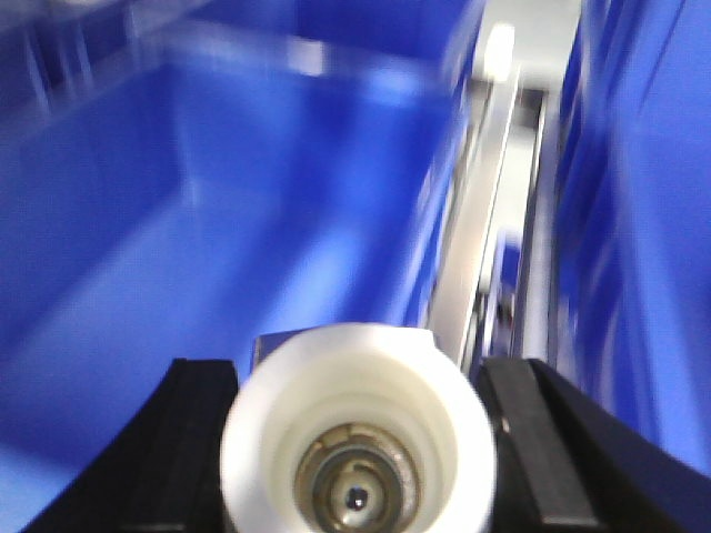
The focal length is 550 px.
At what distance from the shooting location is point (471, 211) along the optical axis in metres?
0.580

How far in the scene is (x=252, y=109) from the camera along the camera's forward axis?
21.83 inches

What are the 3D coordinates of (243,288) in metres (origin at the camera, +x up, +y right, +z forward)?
(-0.037, -0.103, 0.514)

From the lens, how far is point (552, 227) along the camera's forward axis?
581mm

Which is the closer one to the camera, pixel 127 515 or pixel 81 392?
pixel 127 515

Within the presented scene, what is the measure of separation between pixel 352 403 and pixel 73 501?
0.048m

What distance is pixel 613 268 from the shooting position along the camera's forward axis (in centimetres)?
35.8

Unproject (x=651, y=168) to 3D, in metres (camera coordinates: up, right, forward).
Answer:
(0.063, 0.235, 0.435)

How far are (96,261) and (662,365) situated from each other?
0.458m

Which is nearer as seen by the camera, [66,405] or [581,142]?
[66,405]

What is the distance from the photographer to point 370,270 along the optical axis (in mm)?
542

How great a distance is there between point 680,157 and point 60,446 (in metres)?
0.536

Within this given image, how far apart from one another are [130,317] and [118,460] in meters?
0.430

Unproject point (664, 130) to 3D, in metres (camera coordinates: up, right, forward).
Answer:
(0.101, 0.265, 0.469)

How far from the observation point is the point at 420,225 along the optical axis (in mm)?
340

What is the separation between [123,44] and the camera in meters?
0.601

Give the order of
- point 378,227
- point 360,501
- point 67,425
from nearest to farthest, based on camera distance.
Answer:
point 360,501, point 67,425, point 378,227

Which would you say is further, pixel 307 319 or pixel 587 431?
pixel 307 319

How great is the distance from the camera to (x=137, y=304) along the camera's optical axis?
48.8cm

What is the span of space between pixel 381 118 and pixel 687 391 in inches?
14.08

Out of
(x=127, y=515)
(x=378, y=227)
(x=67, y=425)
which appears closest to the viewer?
(x=127, y=515)

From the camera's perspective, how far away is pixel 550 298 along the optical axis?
0.506m

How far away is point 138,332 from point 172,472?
42.1 centimetres
